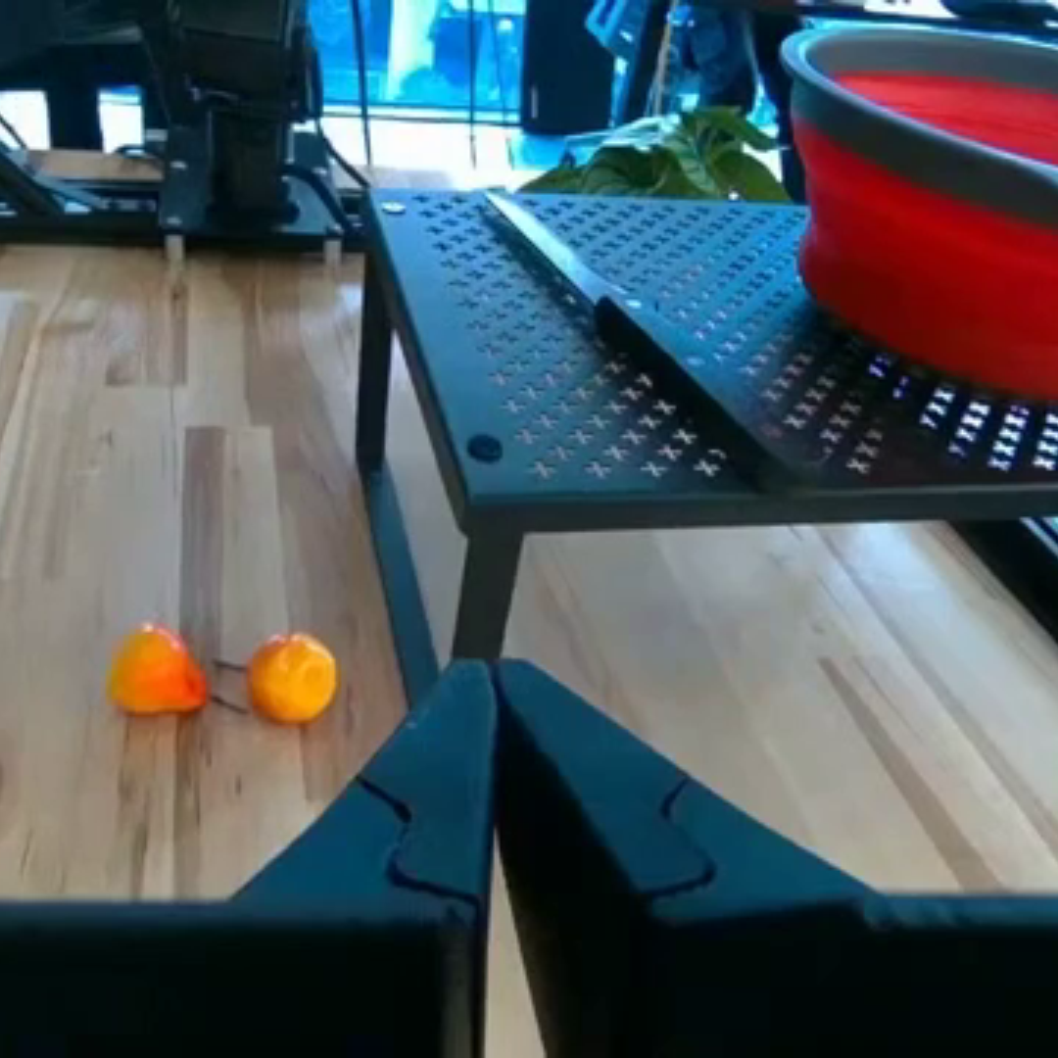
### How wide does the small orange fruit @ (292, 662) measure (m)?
Around 0.032 m

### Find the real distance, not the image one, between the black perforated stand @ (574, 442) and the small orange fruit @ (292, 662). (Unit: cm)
Around 13.5 cm

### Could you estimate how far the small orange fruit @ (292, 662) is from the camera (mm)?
Around 342 mm

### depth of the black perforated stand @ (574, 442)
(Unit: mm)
Around 270 mm

